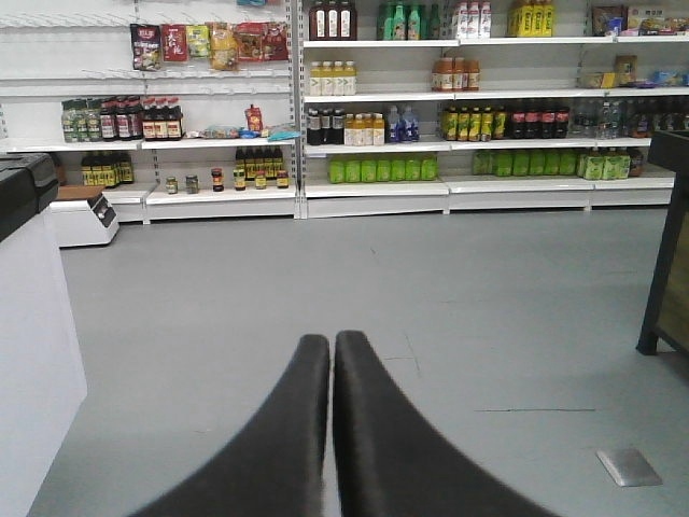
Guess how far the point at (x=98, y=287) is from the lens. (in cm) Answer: 238.5 cm.
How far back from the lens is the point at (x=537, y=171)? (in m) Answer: 3.543 m.
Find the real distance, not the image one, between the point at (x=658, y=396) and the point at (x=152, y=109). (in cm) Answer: 282.5 cm.
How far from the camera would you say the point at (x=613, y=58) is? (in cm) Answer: 348.3 cm.
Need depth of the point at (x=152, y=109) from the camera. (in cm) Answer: 313.4 cm.
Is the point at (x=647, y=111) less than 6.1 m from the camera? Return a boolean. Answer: True
